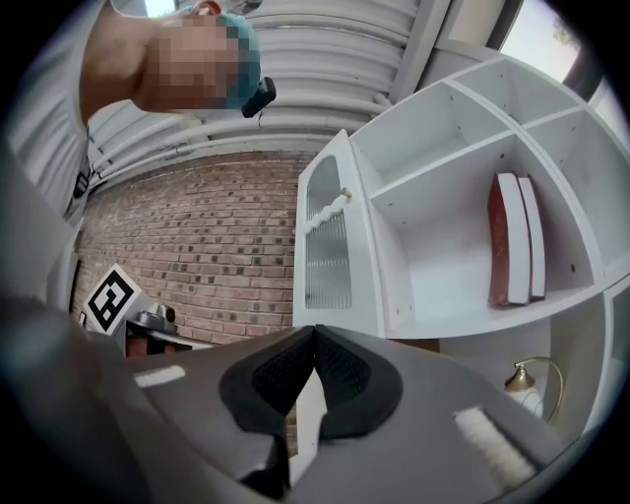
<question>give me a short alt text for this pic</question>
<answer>a gripper's view of a white shelf unit with red-covered books and an open cabinet door, in front of a brick wall.</answer>
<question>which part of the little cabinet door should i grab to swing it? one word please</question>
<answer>knob</answer>
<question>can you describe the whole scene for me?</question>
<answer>a dark gripper points toward a white shelf unit with a couple of red books in one compartment and a small door hanging open. behind it is a brick wall under a pale ribbed ceiling. a person with a blurred face and a teal head covering is at the upper left, and a black and white square marker sits lower down on the left.</answer>
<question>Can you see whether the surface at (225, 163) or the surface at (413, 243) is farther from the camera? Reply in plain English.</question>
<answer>Of the surface at (225, 163) and the surface at (413, 243), the one sitting further away is the surface at (225, 163).</answer>
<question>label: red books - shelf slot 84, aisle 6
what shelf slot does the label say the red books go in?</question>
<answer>slot 84</answer>
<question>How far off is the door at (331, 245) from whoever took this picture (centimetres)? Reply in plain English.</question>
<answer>The estimated depth of the door at (331, 245) from the camera is 41.3 centimetres.</answer>
